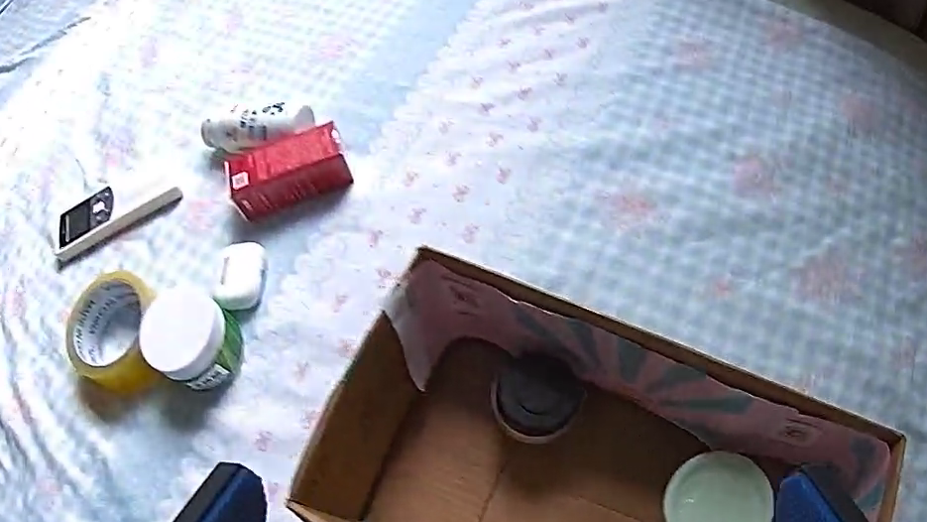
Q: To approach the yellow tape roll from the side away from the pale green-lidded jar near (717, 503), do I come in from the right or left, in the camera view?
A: left
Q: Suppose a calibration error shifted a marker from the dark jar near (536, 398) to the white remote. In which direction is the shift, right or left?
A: left
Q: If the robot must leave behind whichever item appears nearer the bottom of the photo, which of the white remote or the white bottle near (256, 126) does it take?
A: the white bottle
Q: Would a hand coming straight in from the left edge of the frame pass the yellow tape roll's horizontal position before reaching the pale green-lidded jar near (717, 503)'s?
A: yes
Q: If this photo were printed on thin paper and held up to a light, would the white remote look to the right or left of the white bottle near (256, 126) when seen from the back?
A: right
